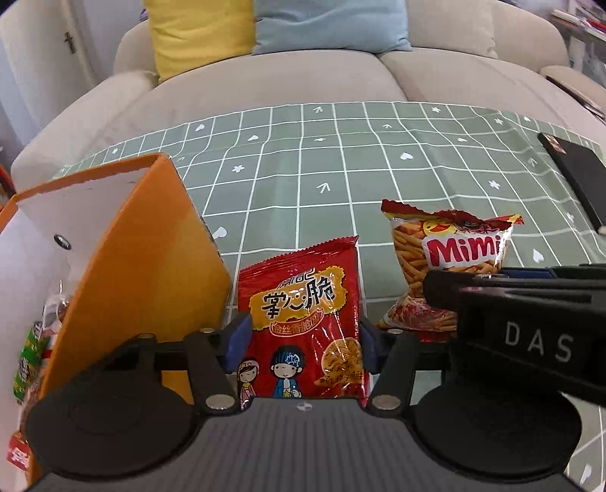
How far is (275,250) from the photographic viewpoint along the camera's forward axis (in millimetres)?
227

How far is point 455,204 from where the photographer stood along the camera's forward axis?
23.6 centimetres

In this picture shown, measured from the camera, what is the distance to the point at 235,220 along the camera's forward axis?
256mm

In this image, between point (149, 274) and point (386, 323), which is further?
point (386, 323)

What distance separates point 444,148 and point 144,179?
32.5 cm

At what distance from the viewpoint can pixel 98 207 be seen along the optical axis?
0.520 ft

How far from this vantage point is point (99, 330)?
0.264 ft

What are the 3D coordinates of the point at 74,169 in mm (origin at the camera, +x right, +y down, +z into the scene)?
(-489, -177, 434)

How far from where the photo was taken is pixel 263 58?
1.979 ft

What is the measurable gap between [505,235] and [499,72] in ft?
2.246

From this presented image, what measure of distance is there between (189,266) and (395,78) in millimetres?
585

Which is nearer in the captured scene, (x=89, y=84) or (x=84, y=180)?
(x=84, y=180)

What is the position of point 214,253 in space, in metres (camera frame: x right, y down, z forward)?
(-0.060, 0.001, 0.181)

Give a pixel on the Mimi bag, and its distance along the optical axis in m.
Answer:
(455, 249), 0.133 m

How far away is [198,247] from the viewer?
0.159 metres

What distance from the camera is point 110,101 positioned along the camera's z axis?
0.615m

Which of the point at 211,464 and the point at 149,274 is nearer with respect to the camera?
the point at 211,464

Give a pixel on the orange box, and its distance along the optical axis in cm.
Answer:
[152,265], 11.6 cm

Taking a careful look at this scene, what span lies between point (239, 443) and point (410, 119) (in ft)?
1.387
